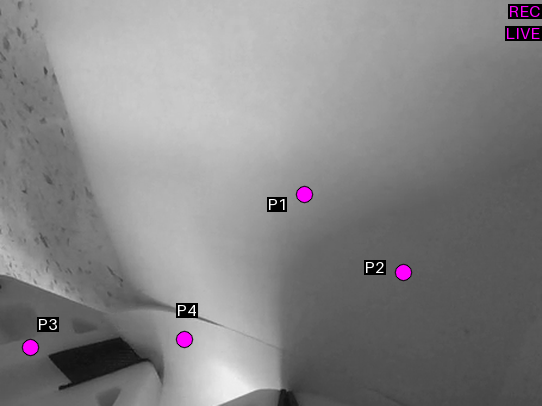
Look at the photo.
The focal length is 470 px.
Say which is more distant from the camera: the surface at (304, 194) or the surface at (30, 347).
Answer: The surface at (30, 347).
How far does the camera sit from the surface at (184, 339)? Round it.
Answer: Roughly 0.11 m.
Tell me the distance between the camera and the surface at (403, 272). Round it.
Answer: Roughly 0.06 m.
